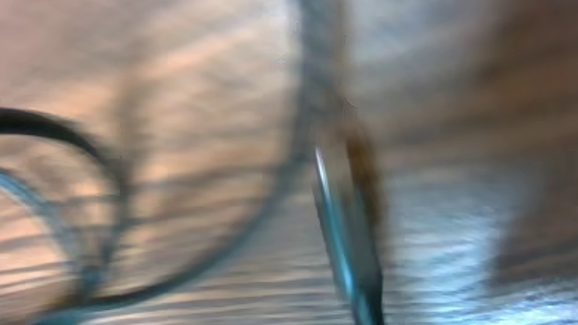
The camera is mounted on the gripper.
If I'm looking through this camera, how far away is pixel (223, 89) (centimeters)? Return JSON. -> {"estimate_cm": 11.4}
Tell me if pixel (445, 215) is nearer to the camera than 4 centimetres. Return JSON. -> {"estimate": false}
What's the range from the camera to pixel (440, 270) (centimeters)? Return JSON. -> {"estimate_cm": 11.2}
Checking: how far is pixel (147, 36) from my camera right now (centimeters)? Return JSON. -> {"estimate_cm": 11.6}
